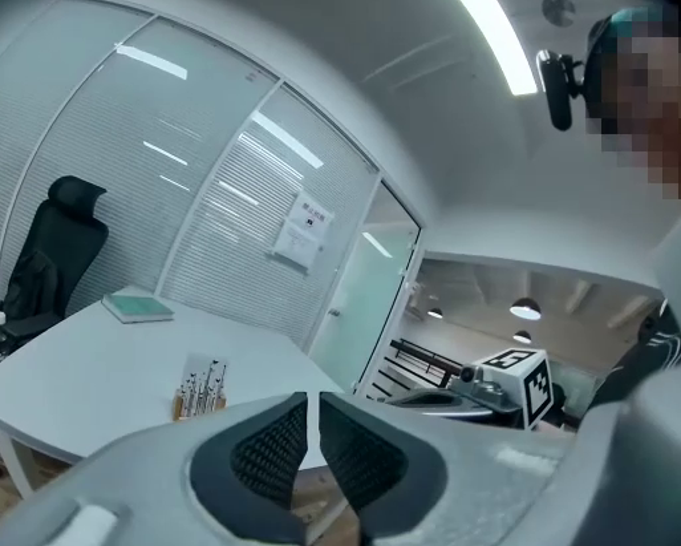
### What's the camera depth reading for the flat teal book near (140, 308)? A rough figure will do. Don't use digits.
fifty-four centimetres

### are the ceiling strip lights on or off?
Switched on

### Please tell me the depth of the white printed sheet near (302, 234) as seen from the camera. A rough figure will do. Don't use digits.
one hundred forty-one centimetres

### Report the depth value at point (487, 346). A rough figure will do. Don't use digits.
four hundred thirty-nine centimetres

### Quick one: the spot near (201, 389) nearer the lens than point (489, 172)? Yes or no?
yes

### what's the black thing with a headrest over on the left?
It's an office chair.

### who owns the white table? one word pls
Unknown

